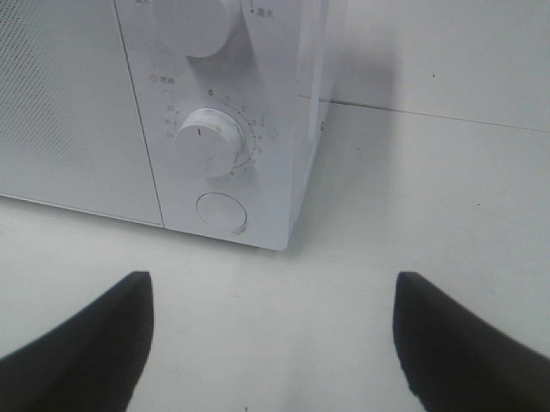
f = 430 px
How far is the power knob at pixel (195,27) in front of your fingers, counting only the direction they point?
4.1 inches
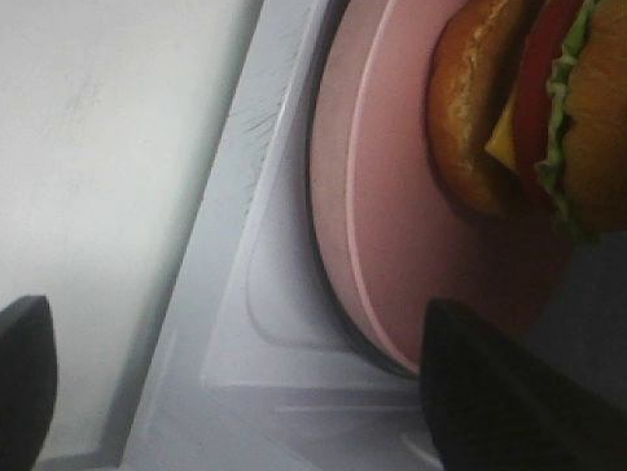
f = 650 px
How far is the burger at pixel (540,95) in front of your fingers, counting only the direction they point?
5.3 inches
